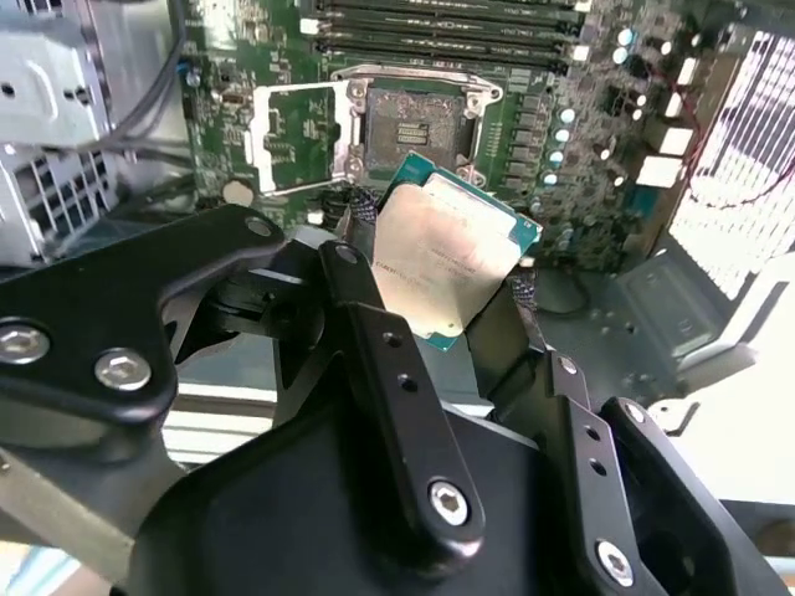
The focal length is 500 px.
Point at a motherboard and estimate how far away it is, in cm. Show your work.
Position in the image: (528, 98)
Opposite edges: (190, 135), (644, 135)
Size in the image = 644 - 190 = 454 px
Physical size ≈ 28.6 cm
Distance from the camera = focal length × physical size / size in the image = 500 × 28.6 / 454 = 31.5 cm
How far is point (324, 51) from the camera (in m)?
0.280
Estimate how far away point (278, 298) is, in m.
0.104
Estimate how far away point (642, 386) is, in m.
0.256
